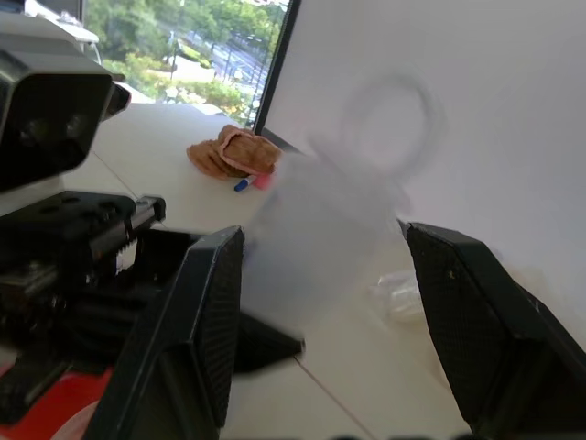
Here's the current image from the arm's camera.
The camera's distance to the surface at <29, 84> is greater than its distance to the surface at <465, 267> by 27 mm.
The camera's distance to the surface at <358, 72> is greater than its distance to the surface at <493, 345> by 698 mm.
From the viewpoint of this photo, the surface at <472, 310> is 68 mm away.
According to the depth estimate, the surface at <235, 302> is 86 mm from the camera.
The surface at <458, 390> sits 75 mm from the camera.
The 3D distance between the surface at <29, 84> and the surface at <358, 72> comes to 749 mm.
